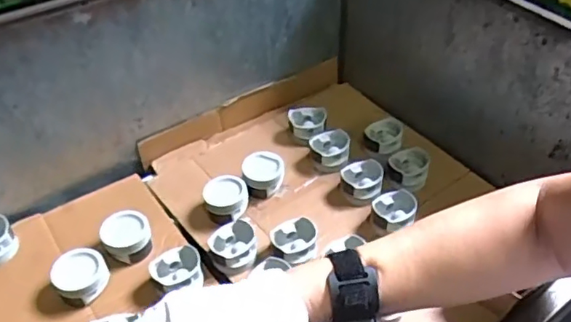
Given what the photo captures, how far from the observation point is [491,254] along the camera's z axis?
0.393m

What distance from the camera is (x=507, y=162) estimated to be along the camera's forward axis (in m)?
0.960

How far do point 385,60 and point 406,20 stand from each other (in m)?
0.103

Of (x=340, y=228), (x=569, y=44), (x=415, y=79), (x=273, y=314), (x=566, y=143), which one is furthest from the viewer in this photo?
(x=415, y=79)

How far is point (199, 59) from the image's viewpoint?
3.411 ft

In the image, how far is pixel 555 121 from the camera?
2.787 ft

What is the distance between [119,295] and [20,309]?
0.141m

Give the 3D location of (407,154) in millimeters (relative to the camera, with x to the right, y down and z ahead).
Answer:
(227, -13, 1005)

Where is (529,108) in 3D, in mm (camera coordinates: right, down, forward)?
(406, -87, 888)

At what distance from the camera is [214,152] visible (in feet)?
3.597

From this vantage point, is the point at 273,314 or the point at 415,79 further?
the point at 415,79

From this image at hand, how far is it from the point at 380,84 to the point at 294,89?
0.626 ft

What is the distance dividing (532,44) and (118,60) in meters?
0.661

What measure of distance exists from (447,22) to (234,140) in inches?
18.47

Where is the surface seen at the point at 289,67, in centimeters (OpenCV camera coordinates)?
(0.8, -20.1, 118.5)

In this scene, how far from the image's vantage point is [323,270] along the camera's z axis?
40.5cm

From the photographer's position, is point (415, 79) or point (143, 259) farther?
point (415, 79)

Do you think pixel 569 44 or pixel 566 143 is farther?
pixel 566 143

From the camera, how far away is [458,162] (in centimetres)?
104.6

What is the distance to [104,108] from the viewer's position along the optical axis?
3.118 feet

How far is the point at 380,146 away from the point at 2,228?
2.183 ft

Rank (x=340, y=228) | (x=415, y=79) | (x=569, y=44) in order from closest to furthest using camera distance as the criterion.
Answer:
(x=569, y=44) → (x=340, y=228) → (x=415, y=79)

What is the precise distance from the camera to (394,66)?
1.086 m
